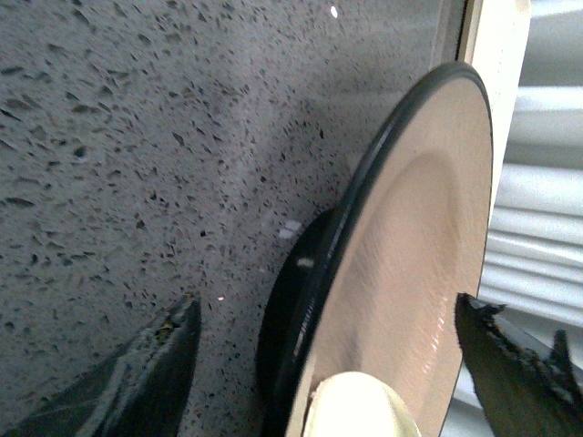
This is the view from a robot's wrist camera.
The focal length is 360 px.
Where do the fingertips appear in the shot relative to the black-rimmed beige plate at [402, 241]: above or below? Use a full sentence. In the shot, the fingertips are below the black-rimmed beige plate at [402, 241].
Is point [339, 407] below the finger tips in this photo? Yes.
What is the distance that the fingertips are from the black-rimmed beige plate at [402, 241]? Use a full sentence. The distance from the fingertips to the black-rimmed beige plate at [402, 241] is 9.9 centimeters.
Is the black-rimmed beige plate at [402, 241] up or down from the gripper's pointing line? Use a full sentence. In gripper coordinates, the vertical direction toward the black-rimmed beige plate at [402, 241] is down.
